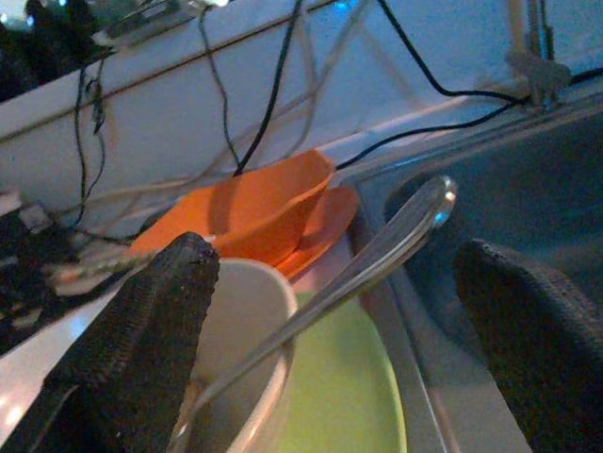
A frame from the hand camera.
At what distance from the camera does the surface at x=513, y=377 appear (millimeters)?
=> 77
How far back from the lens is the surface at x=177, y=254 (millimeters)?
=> 87
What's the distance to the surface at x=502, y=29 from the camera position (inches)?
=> 17.1
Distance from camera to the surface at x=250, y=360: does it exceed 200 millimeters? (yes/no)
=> No
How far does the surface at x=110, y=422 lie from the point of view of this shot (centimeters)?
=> 5.7
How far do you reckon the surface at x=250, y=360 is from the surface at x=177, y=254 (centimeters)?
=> 5.9
